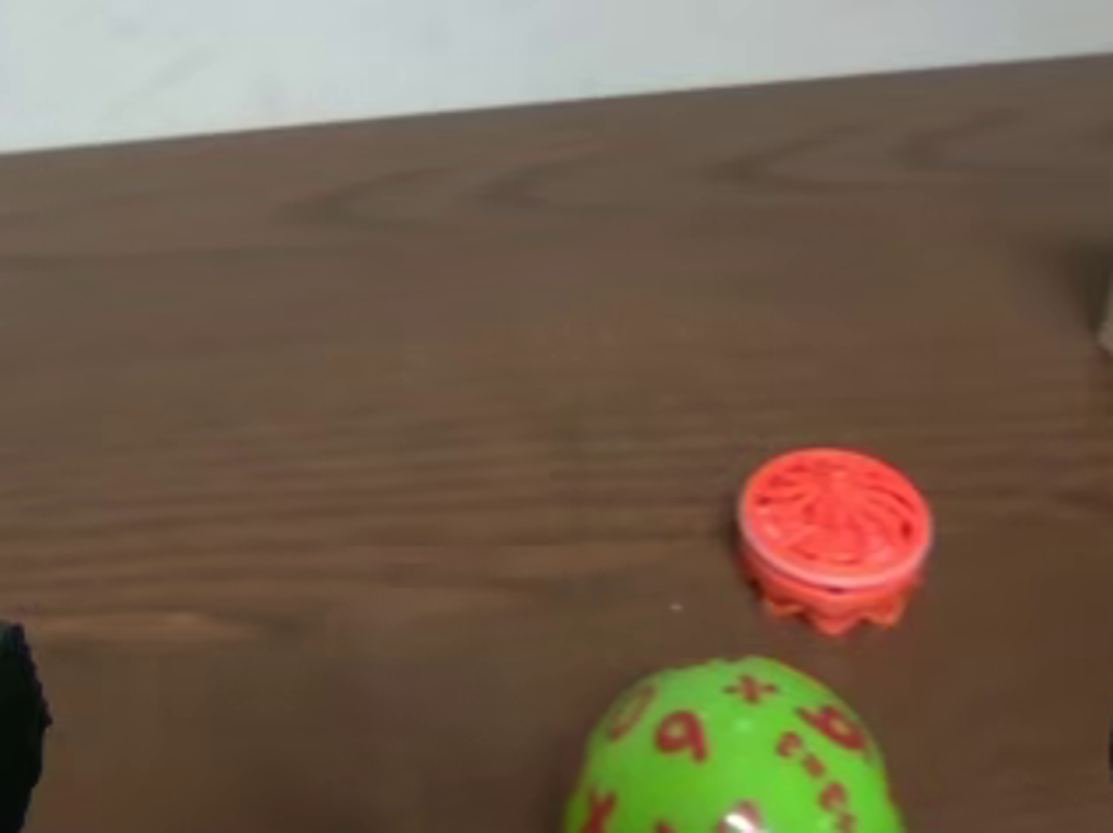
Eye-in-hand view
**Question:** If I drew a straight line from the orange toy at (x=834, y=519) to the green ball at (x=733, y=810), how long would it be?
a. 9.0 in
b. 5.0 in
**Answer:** b. 5.0 in

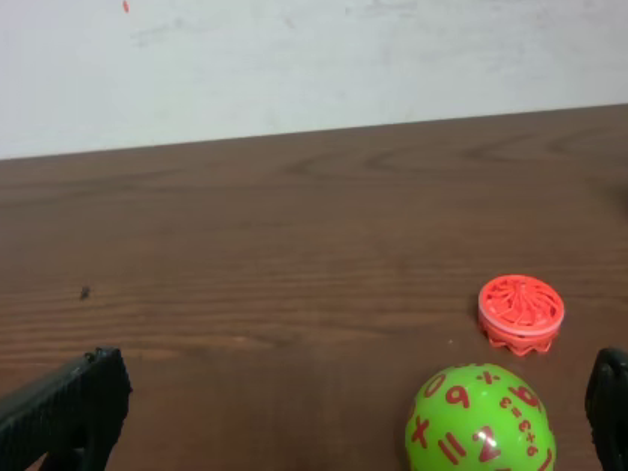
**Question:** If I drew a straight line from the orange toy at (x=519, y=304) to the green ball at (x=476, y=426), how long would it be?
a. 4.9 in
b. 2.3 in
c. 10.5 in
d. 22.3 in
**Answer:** a. 4.9 in

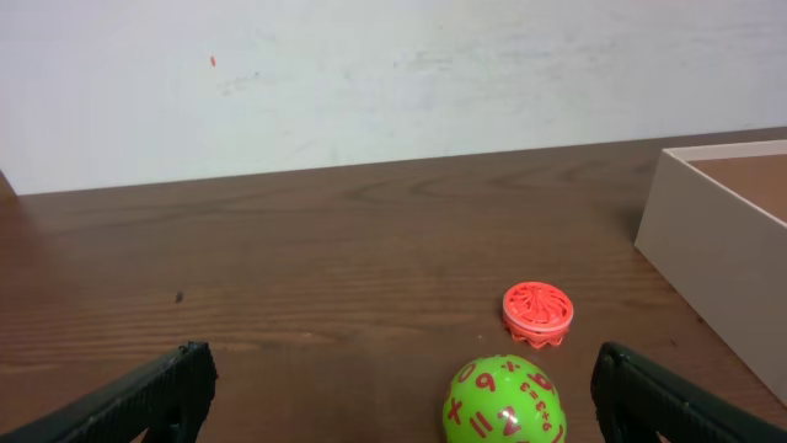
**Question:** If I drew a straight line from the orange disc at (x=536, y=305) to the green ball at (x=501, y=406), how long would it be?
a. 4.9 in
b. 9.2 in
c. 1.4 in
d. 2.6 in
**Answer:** a. 4.9 in

